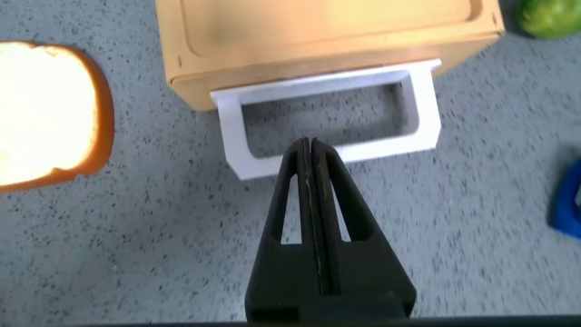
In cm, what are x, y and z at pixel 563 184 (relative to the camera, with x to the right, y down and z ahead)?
(22.9, 1.8, 23.9)

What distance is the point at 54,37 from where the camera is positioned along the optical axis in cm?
22.7

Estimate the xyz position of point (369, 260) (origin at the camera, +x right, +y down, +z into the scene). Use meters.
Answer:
(0.021, 0.024, 0.072)

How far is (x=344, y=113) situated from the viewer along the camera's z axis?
23.7 centimetres

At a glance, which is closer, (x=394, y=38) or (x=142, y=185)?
(x=394, y=38)

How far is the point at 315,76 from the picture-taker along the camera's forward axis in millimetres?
180

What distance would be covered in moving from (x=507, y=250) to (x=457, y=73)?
15.2 centimetres

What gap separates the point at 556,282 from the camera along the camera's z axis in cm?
23.8

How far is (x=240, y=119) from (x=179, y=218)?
3.67 inches

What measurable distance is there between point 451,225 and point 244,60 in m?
0.205

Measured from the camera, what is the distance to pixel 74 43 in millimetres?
228

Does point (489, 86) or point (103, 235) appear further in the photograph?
point (489, 86)

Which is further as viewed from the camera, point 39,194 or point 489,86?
point 489,86

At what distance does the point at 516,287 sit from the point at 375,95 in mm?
192

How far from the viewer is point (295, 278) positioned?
0.070m

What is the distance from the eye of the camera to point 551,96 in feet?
0.822

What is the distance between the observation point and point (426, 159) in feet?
0.783
